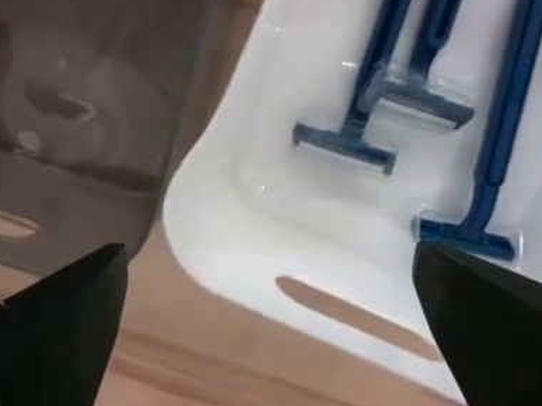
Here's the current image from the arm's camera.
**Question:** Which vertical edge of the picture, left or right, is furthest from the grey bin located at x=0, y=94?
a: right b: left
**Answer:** a

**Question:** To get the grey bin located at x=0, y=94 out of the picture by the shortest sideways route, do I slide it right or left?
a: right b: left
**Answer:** b

